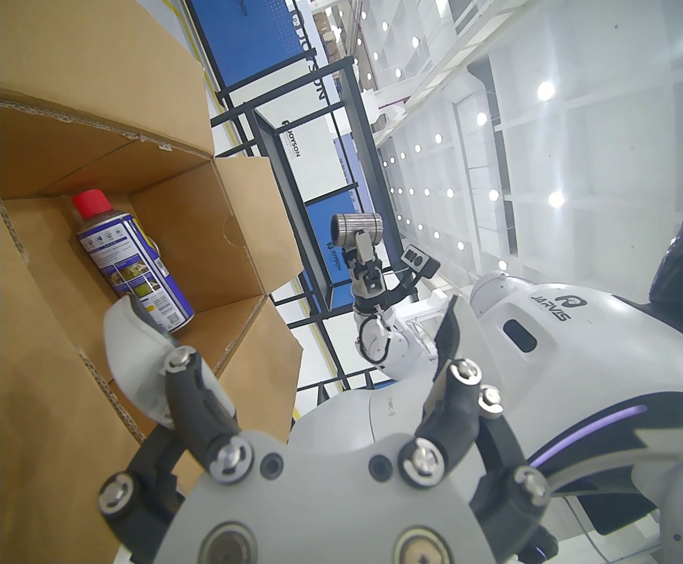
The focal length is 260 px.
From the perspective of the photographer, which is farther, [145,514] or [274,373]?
[274,373]

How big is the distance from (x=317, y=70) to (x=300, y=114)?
2.40m

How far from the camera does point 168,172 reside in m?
0.35

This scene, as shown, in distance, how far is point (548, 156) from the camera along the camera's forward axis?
159.74 inches

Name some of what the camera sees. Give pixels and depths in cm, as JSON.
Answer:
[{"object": "can", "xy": [128, 256], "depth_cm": 29.0}]

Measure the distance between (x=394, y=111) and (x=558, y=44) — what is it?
3.09 m

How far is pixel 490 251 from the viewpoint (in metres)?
5.58

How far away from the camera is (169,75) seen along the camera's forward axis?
0.857 feet

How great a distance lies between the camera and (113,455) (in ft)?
0.40

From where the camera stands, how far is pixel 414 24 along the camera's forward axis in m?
4.46

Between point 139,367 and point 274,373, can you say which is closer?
point 139,367

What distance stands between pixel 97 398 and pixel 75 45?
229 mm

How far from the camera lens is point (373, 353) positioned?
484 mm

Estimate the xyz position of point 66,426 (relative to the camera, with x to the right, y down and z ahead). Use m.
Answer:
(-0.118, 0.063, 0.105)

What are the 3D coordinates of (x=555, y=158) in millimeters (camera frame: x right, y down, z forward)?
(3814, -2125, 4004)

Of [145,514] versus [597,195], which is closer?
[145,514]

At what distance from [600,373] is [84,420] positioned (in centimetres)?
43.5

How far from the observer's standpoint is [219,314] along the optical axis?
0.41m
